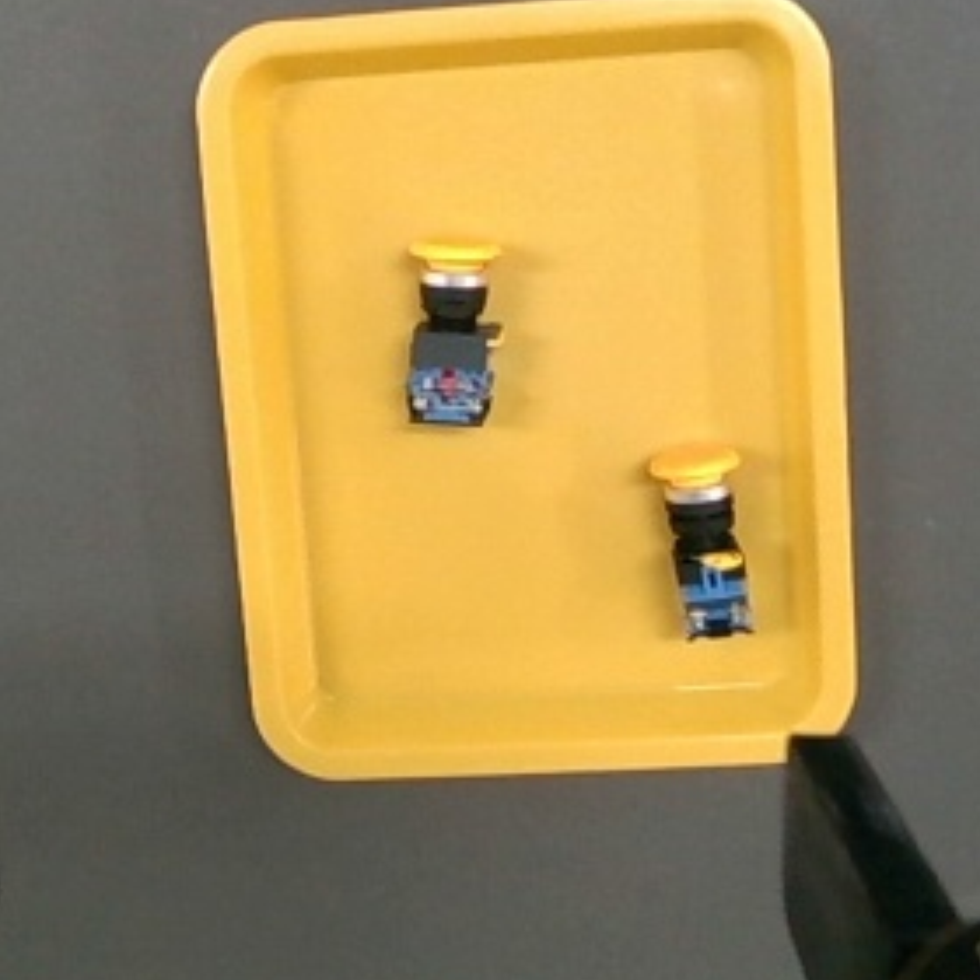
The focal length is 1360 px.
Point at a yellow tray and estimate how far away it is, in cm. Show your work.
Position in the image: (453, 589)
Edges: (507, 4), (562, 768)
Apparent size = sqrt((562 - 507)^2 + (768 - 4)^2) = 766 px
Physical size ≈ 33.5 cm
Depth = focal length * physical size / apparent size = 1360 * 33.5 / 766 = 59.5 cm
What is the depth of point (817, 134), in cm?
56.2
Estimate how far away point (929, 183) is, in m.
0.587
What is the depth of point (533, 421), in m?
0.612
